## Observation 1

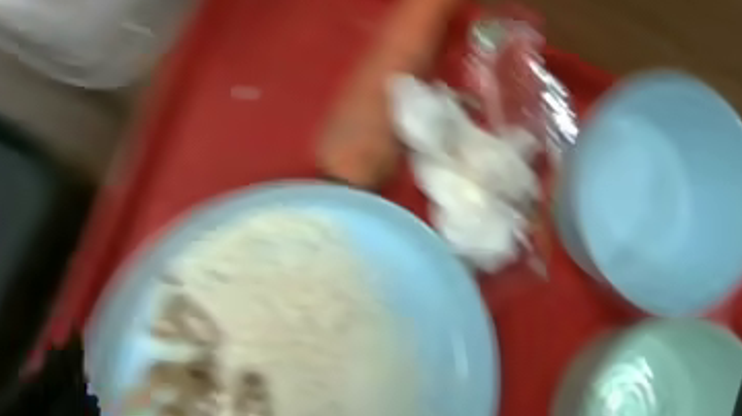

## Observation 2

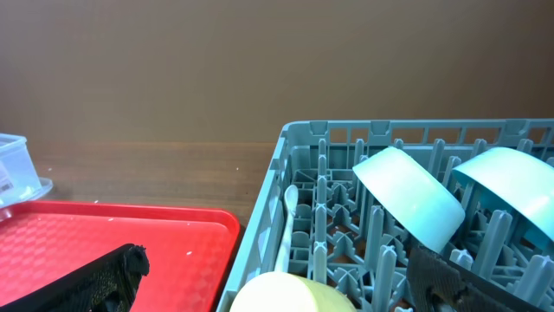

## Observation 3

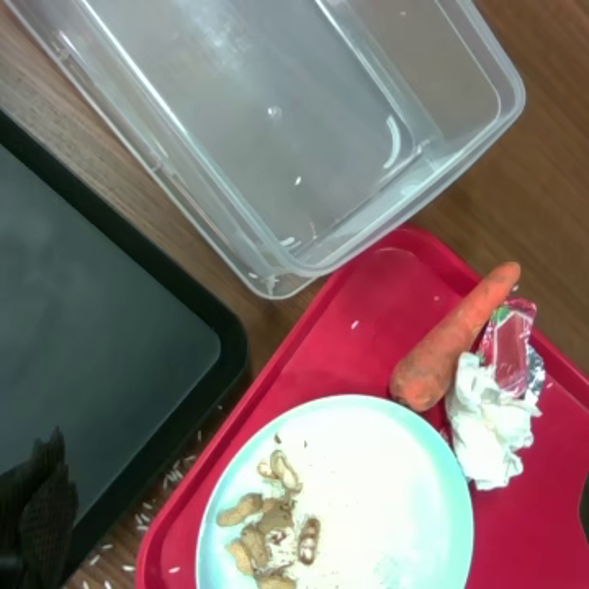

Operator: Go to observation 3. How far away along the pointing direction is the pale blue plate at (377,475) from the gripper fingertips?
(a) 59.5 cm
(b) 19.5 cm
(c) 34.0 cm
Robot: (b) 19.5 cm
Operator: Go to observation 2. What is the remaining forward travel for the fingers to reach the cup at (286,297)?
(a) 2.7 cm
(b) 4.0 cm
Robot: (b) 4.0 cm
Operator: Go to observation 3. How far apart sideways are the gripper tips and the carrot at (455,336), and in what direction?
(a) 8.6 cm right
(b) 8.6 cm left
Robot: (a) 8.6 cm right
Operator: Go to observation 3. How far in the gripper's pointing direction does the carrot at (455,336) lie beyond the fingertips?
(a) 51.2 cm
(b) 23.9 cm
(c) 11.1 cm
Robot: (b) 23.9 cm
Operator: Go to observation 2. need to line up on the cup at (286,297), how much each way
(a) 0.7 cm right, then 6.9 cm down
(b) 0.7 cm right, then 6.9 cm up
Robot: (a) 0.7 cm right, then 6.9 cm down
